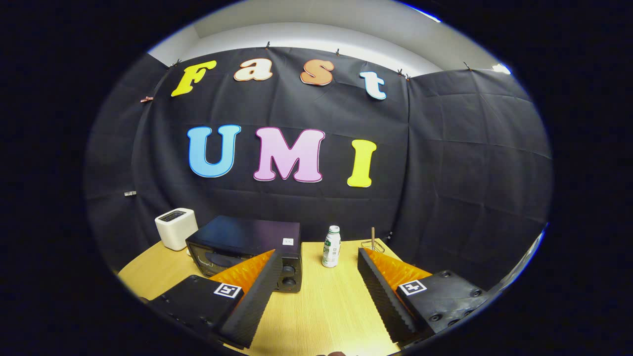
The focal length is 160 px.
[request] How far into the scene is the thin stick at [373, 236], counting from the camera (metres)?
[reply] 0.681 m
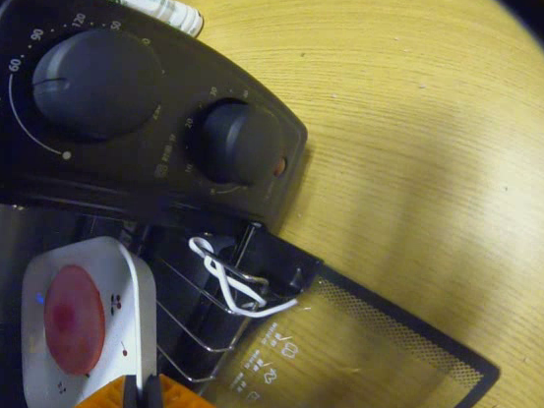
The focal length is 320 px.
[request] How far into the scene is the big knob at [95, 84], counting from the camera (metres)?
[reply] 0.068 m
